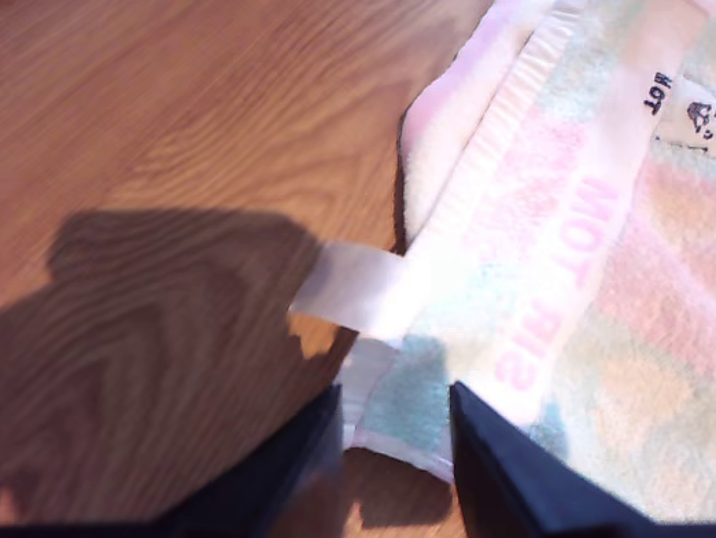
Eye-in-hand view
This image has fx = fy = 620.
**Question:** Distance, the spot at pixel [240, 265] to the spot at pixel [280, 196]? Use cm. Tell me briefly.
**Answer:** About 3.0 cm, straight-line.

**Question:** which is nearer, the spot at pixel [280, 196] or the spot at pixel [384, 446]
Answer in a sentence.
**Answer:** Pretty sure it's the spot at pixel [384, 446].

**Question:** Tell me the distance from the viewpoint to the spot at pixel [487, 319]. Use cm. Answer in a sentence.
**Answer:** Its depth is about 20.8 cm.

